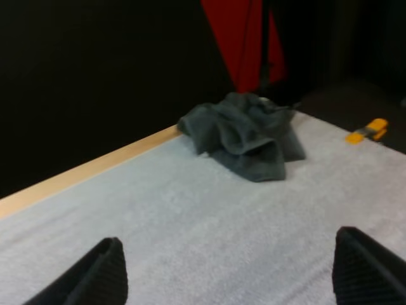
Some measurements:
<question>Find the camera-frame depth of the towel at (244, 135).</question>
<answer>It's 27.2 in away.</answer>
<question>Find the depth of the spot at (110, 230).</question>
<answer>It's 22.1 in away.</answer>
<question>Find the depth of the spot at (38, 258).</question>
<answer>It's 20.6 in away.</answer>
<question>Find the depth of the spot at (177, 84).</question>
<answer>It's 55.6 in away.</answer>
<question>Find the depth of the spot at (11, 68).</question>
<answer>It's 40.2 in away.</answer>
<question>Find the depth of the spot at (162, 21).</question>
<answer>It's 50.1 in away.</answer>
